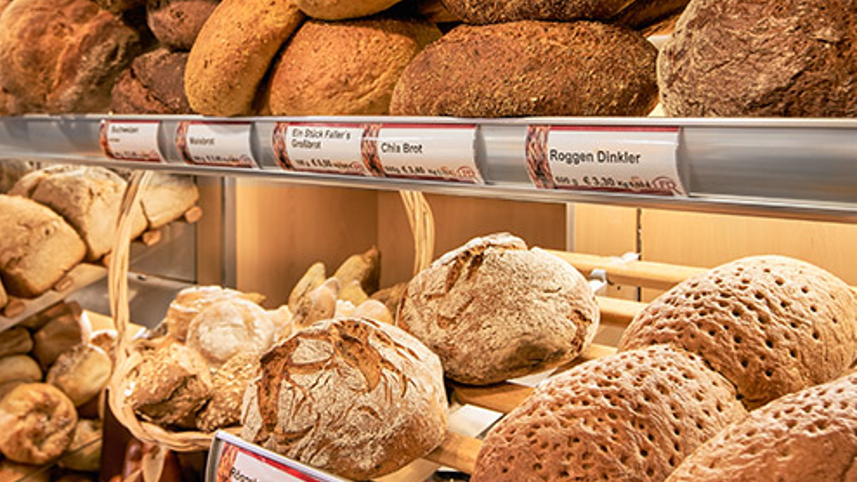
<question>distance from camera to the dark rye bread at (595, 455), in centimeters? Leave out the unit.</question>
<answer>92.4</answer>
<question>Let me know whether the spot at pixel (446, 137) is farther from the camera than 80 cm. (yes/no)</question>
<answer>yes</answer>
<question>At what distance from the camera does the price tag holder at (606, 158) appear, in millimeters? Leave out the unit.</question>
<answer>946</answer>
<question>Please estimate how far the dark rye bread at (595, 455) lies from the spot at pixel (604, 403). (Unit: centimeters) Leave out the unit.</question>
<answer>4.1</answer>
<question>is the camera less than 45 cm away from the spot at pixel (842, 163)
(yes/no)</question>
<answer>no</answer>
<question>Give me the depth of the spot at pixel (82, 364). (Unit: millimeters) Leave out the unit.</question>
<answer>1931</answer>
